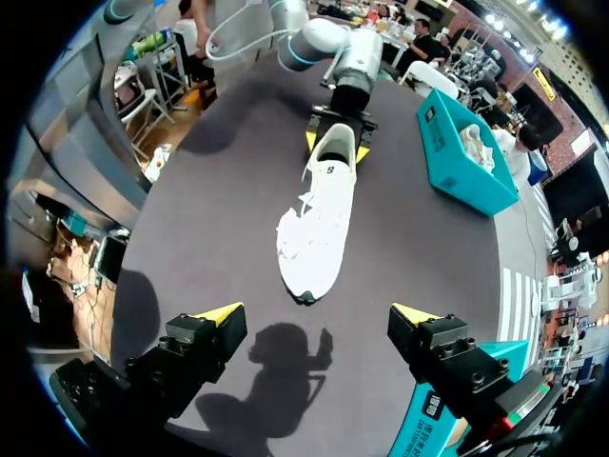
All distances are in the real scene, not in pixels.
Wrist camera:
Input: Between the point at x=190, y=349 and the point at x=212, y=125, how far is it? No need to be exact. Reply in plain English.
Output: Estimated: 52 cm.
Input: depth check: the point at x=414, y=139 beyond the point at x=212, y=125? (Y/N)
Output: Y.
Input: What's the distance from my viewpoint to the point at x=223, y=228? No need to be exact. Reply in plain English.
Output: It's about 33 cm away.
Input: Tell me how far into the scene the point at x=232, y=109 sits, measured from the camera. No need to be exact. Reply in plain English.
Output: It's 43 cm away.
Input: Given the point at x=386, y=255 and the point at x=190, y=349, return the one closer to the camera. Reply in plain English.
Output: I'd say the point at x=190, y=349.
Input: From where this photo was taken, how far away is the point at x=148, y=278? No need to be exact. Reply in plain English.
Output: It's about 27 cm away.
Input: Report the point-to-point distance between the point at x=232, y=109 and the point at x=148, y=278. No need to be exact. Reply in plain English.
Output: My estimate is 45 cm.
